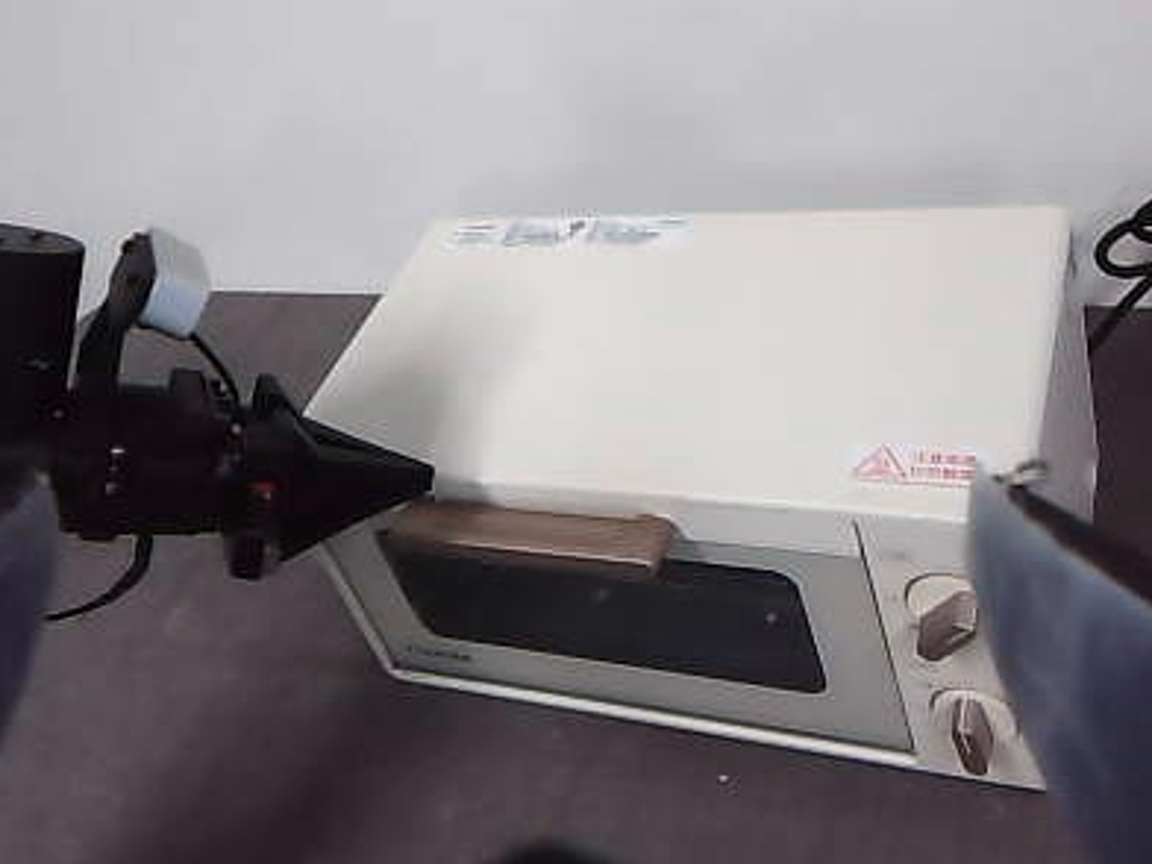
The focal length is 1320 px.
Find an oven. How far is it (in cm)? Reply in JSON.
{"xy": [744, 345], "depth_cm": 62.2}
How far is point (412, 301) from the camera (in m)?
0.74
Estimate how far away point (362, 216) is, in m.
1.09
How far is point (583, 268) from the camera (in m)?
0.71
